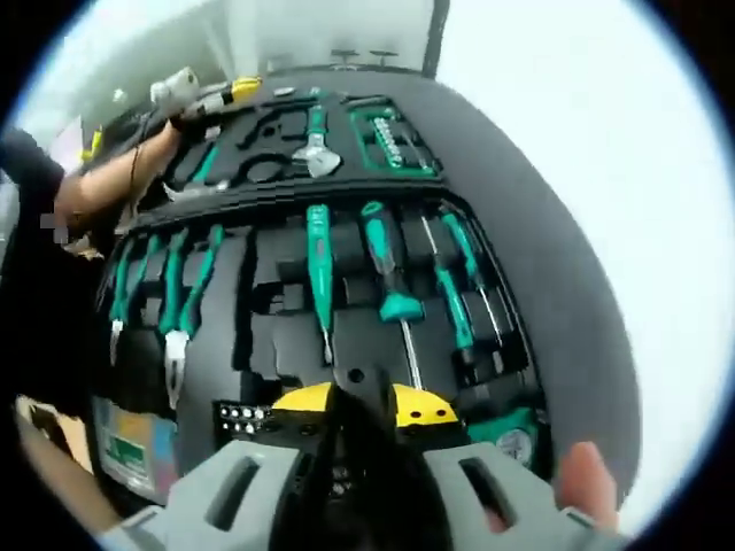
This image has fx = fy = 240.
<question>Could you estimate how far the adjustable wrench @ (x=316, y=144) is from the camera?
Options: 24.9 centimetres | 17.1 centimetres | 11.7 centimetres</question>
<answer>24.9 centimetres</answer>
<question>Point (x=333, y=102) — depth?
Options: 49.3 centimetres | 32.5 centimetres | 21.4 centimetres</question>
<answer>32.5 centimetres</answer>
<question>Quick one: depth of point (x=502, y=435)?
Options: 10.3 centimetres | 4.7 centimetres</question>
<answer>10.3 centimetres</answer>
<question>quick q: the yellow tape measure @ (x=419, y=406) under 16 centimetres from the cam?
Options: Yes | No</question>
<answer>Yes</answer>
<question>How much further from the camera does point (x=312, y=254) appear to be than point (x=210, y=366)?
Options: 4.9 centimetres | 31.5 centimetres | 9.1 centimetres | 16.9 centimetres</question>
<answer>4.9 centimetres</answer>
